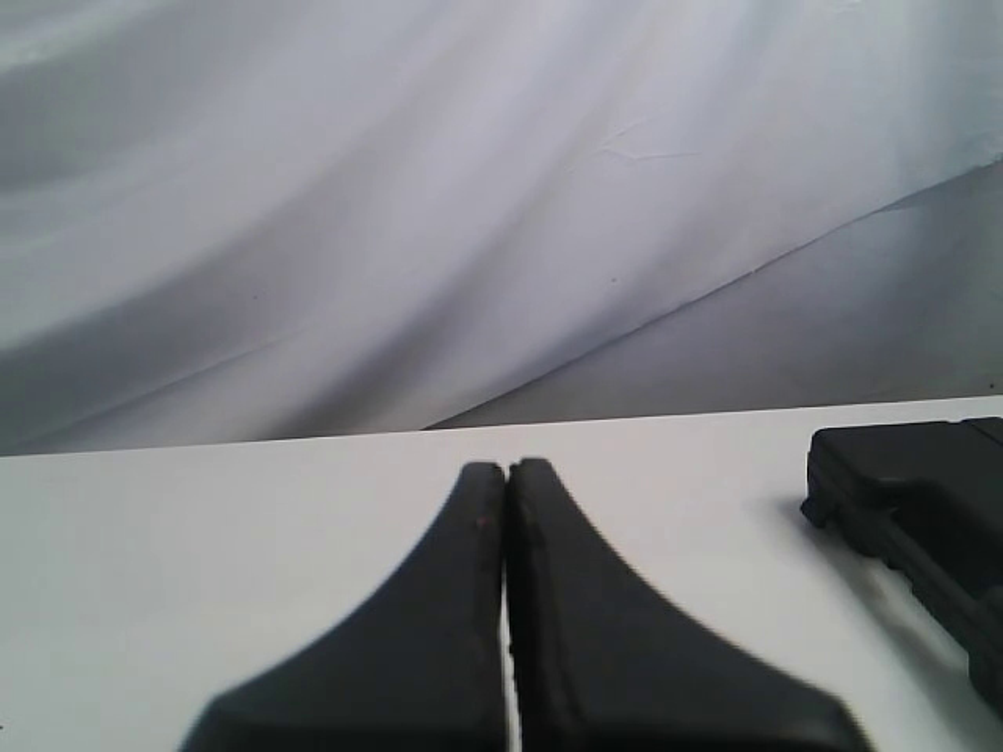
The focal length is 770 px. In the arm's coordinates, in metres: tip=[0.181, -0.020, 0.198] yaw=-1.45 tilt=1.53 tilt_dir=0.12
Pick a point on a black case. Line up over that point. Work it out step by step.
Black case: at (911, 492)
Spot straight below the gripper: below the picture
Gap right in the picture ~ 0.248 m
Gap up in the picture ~ 0.308 m
Picture right, in the arm's axes = (cos(yaw), sin(yaw)) = (cos(-1.45), sin(-1.45)) = (0.121, -0.993)
Picture up, in the arm's axes = (-sin(yaw), cos(yaw)) = (0.993, 0.121)
Move = gap right * picture right + gap up * picture up = 0.248 * (0.121, -0.993) + 0.308 * (0.993, 0.121) = (0.336, -0.209) m
New position = tip + move = (0.181, -0.020) + (0.336, -0.209) = (0.517, -0.229) m
Distance to move = sqrt(0.336**2 + (-0.209)**2) = 0.396 m
Lined up already (within 0.02 m)? 0.396 >= 0.02, so no
